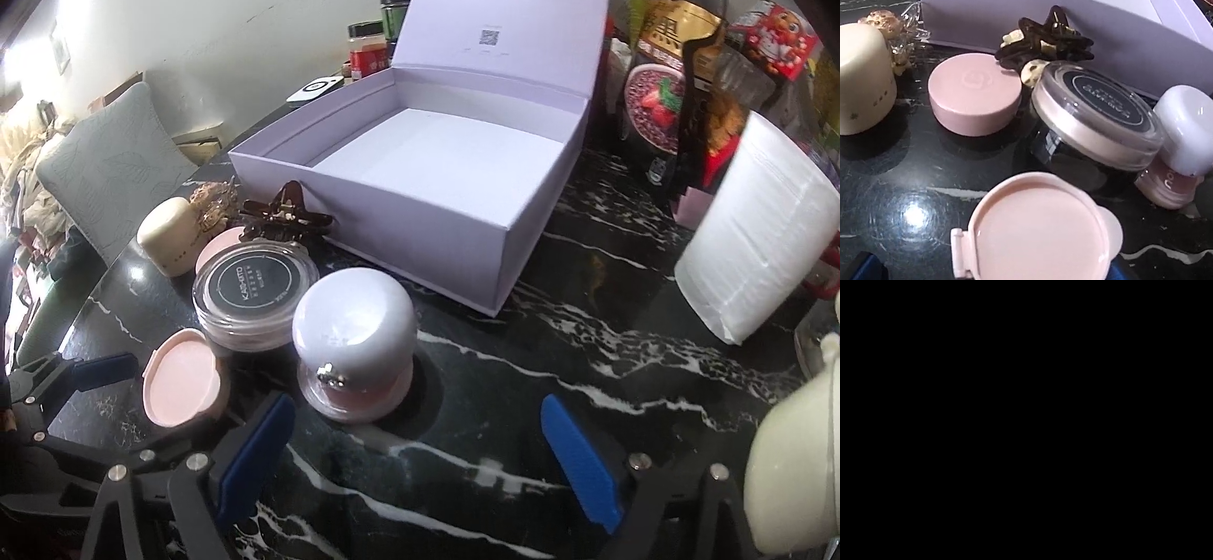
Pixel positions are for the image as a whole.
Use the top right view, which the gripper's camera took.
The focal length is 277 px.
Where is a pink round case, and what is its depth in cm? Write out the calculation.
Position in the image: (976, 93)
Opposite edges: (929, 101), (1022, 87)
Size in the image = sqrt((1022 - 929)**2 + (101 - 87)**2) = 94 px
Real size ~ 4.9 cm
Depth = focal length * real size / size in the image = 277 * 4.9 / 94 = 14.4 cm
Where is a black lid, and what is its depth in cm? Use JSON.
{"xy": [1095, 109], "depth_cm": 10.3}
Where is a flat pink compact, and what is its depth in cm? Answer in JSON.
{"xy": [1041, 245], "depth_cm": 10.4}
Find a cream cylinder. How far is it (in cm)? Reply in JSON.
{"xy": [847, 79], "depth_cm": 11.2}
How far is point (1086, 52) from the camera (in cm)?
15.0
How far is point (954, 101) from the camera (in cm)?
13.3
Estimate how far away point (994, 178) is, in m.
0.14
